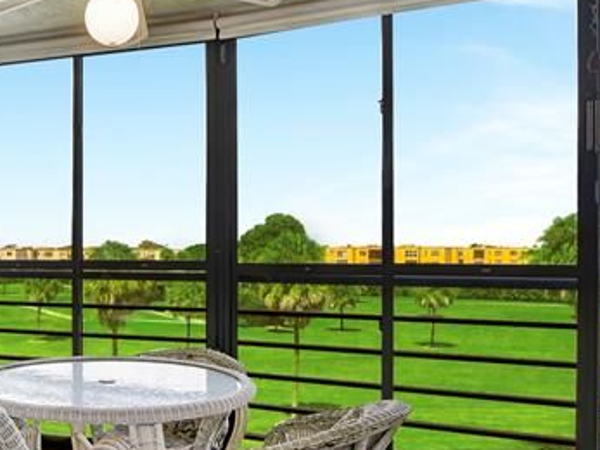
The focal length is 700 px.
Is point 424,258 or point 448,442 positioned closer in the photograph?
point 424,258

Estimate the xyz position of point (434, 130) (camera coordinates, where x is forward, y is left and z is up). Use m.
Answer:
(3.65, -0.62, 0.46)

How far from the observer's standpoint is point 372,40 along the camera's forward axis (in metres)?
3.66

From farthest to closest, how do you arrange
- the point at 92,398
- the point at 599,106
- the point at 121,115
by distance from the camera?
the point at 121,115
the point at 599,106
the point at 92,398

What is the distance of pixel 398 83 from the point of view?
3.58m

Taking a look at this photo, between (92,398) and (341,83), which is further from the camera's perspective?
(341,83)

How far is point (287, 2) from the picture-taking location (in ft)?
11.9

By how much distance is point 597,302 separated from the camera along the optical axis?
3.32 m

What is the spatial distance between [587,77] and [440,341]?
2.27 meters

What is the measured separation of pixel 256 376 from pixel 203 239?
79 centimetres

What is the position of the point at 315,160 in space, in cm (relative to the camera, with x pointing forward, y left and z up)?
(489, -8, 44)

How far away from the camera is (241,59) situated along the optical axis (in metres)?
3.81

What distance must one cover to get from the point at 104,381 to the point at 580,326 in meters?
2.10

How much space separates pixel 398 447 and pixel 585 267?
4.30 ft

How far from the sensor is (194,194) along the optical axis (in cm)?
391

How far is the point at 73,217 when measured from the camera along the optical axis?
4019mm

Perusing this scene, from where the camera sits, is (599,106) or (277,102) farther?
(277,102)

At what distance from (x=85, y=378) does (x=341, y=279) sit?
5.15 feet

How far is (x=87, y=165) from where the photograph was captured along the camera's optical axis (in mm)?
3994

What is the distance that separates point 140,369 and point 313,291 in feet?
5.54

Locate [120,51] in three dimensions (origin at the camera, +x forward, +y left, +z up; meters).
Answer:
(3.93, 1.03, 1.00)

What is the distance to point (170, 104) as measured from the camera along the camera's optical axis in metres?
5.14

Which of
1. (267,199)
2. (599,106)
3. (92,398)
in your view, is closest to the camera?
(92,398)
